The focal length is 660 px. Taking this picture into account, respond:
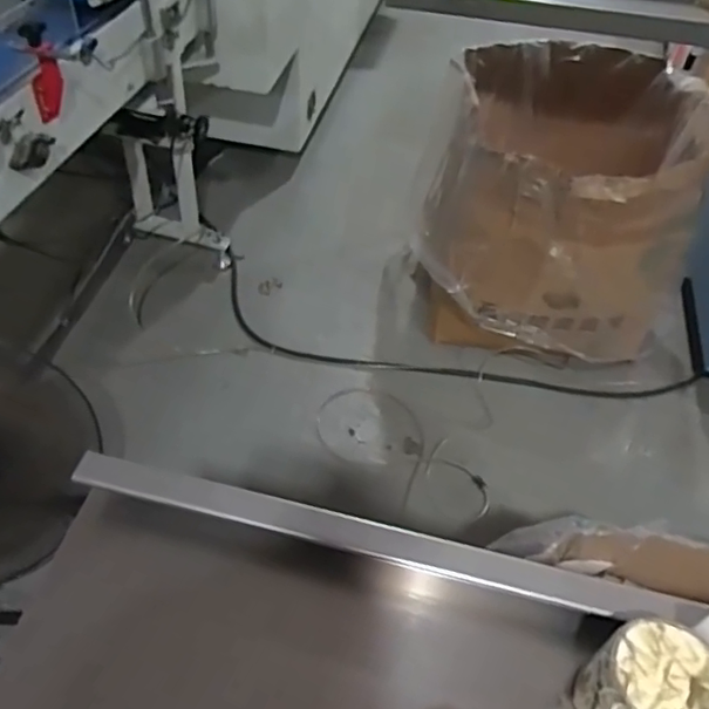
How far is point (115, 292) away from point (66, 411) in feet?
2.606

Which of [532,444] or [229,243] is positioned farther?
[229,243]

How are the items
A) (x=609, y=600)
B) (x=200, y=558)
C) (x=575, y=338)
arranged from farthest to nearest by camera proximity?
(x=575, y=338)
(x=200, y=558)
(x=609, y=600)

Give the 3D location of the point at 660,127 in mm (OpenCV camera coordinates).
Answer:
(824, -613, 1796)

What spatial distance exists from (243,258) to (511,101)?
98.3cm

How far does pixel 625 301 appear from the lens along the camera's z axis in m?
1.711

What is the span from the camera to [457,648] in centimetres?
84.3

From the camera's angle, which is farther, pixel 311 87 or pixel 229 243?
pixel 311 87

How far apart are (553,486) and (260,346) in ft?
3.034

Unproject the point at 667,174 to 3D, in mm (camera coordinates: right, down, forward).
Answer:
(661, -382, 1412)

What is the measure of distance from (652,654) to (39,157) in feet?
4.212

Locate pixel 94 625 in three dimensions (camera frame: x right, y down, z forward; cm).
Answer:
(-24.2, 25.1, 61.4)

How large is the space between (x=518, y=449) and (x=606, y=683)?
4.308 ft

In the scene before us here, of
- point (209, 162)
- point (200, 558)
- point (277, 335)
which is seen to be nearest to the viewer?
point (200, 558)

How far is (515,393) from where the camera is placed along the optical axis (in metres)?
1.874

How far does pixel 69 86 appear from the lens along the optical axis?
128.8 cm

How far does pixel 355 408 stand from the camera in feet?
5.878

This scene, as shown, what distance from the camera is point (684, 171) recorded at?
1427mm

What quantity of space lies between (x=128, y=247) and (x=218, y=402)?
0.806 metres

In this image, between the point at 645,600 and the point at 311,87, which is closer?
the point at 645,600

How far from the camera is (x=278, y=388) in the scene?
180.3cm

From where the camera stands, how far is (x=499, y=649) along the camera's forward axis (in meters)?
0.833

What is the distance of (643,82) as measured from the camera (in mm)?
1802
